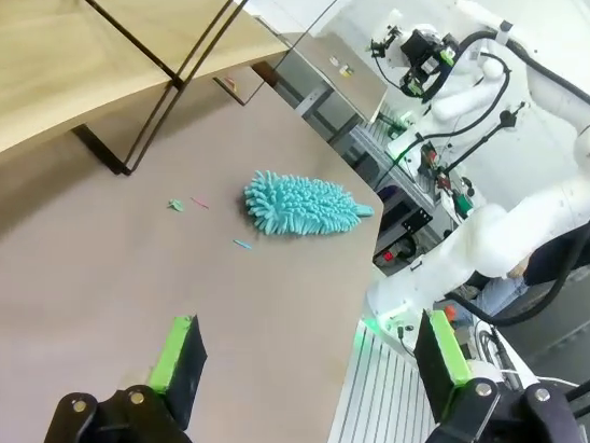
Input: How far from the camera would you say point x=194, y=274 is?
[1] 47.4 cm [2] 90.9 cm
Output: 1
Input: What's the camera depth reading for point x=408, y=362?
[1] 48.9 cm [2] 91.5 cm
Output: 2
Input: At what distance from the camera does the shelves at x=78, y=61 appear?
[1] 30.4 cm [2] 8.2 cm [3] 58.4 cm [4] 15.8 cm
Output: 1
